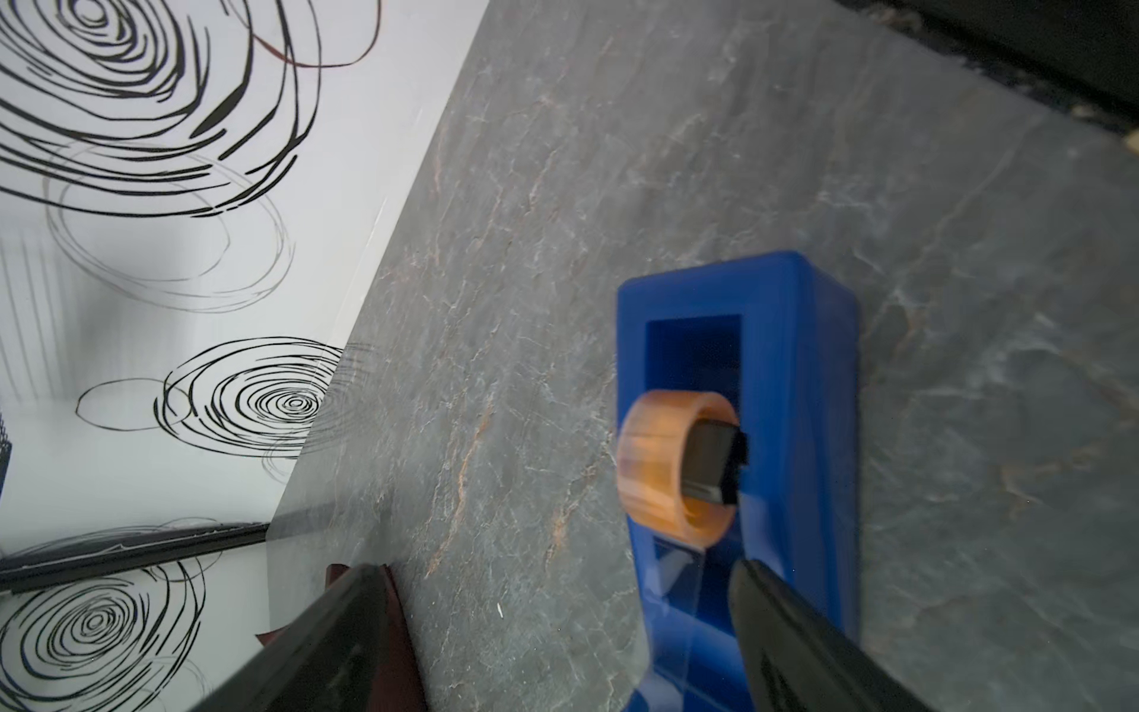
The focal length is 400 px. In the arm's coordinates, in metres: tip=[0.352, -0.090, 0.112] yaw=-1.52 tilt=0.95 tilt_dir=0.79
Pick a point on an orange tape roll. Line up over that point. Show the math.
Orange tape roll: at (653, 462)
Going straight down, the gripper lands at: (659, 544)
Error right in the picture ≈ 0.011 m
Error up in the picture ≈ 0.025 m
Picture right, in the arm's axes = (cos(yaw), sin(yaw)) = (cos(-1.52), sin(-1.52)) = (0.051, -0.999)
Picture up, in the arm's axes = (-sin(yaw), cos(yaw)) = (0.999, 0.051)
Move = error right × picture right + error up × picture up = 0.011 × (0.051, -0.999) + 0.025 × (0.999, 0.051) = (0.026, -0.010) m
Goal = tip + move = (0.352, -0.090) + (0.026, -0.010) = (0.378, -0.100) m
Length of the move = √(0.026² + (-0.010)²) = 0.028 m
Lined up to begin with (within 0.02 m)? 0.028 ≥ 0.02, so no
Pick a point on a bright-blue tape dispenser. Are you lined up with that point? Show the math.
Bright-blue tape dispenser: at (795, 346)
Going straight down, the gripper lands at: (659, 544)
Error right in the picture ≈ 0.047 m
Error up in the picture ≈ 0.053 m
Picture right, in the arm's axes = (cos(yaw), sin(yaw)) = (cos(-1.52), sin(-1.52)) = (0.051, -0.999)
Picture up, in the arm's axes = (-sin(yaw), cos(yaw)) = (0.999, 0.051)
Move = error right × picture right + error up × picture up = 0.047 × (0.051, -0.999) + 0.053 × (0.999, 0.051) = (0.055, -0.044) m
Goal = tip + move = (0.352, -0.090) + (0.055, -0.044) = (0.407, -0.134) m
Length of the move = √(0.055² + (-0.044)²) = 0.070 m
Lined up (within 0.02 m)? 0.070 ≥ 0.02, so no
